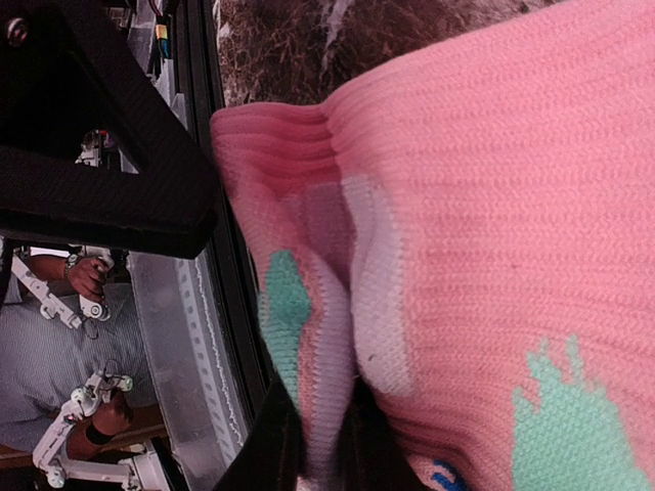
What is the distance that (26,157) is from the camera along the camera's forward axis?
5.2cm

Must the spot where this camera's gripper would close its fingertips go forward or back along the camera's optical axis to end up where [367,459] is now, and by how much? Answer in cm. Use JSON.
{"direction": "back", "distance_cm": 3.6}

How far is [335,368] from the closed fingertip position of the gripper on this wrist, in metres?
0.019

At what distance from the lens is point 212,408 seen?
0.734 feet

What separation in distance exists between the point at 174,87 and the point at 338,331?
0.785ft

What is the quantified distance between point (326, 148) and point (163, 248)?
1.71 inches

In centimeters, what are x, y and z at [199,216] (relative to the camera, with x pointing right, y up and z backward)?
(-2.4, 0.6, -6.9)

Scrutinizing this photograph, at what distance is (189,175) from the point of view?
6.8 cm

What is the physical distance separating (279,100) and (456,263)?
8.9cm

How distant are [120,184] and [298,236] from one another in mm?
38

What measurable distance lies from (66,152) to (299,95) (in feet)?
0.262

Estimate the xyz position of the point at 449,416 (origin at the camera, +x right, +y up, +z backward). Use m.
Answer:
(0.024, -0.030, -0.054)

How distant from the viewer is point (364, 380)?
0.211 ft

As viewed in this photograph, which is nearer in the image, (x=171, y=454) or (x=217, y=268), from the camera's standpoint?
(x=217, y=268)

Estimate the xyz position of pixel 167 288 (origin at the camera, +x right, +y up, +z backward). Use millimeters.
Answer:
(-132, -37, -288)

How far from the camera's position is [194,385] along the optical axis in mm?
256

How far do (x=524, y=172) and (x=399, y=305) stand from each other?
0.030 metres

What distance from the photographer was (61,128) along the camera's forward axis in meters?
0.087

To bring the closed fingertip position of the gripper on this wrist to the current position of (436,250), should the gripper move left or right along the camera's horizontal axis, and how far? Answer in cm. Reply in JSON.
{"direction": "right", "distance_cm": 1.8}

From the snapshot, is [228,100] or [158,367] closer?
[228,100]

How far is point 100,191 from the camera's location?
6.0 cm

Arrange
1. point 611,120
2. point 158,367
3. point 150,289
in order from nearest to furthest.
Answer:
1. point 611,120
2. point 150,289
3. point 158,367

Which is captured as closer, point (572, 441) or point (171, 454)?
point (572, 441)

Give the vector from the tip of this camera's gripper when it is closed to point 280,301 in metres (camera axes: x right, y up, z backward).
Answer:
(-0.009, 0.019, 0.010)

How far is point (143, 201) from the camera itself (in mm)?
63

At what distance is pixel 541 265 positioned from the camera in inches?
1.63

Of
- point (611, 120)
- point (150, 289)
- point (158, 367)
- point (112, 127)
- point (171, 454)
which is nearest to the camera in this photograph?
point (611, 120)
